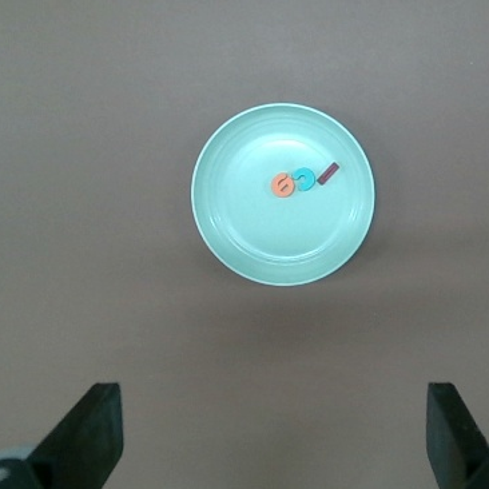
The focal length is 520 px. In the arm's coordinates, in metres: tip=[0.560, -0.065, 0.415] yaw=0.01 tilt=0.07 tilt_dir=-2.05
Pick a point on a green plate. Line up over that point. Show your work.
Green plate: pixel (278, 262)
Spot straight below the gripper: (312, 198)
Offset right in the image: about -0.040 m
Offset up in the image: about -0.071 m
Image right, in the arm's axes = (cos(yaw), sin(yaw)) = (cos(0.01), sin(0.01)) = (1.000, 0.010)
Image up, in the arm's axes = (-sin(yaw), cos(yaw)) = (-0.010, 1.000)
Move = offset right * image right + offset up * image up = -0.040 * (1.000, 0.010) + (-0.071) * (-0.010, 1.000) = (-0.039, -0.071) m
Target = tip + move = (0.560, -0.065) + (-0.039, -0.071) = (0.521, -0.136) m
Length of the move = sqrt((-0.039)^2 + (-0.071)^2) = 0.081 m
Lined up before the move (within 0.02 m)? 0.081 >= 0.02, so no
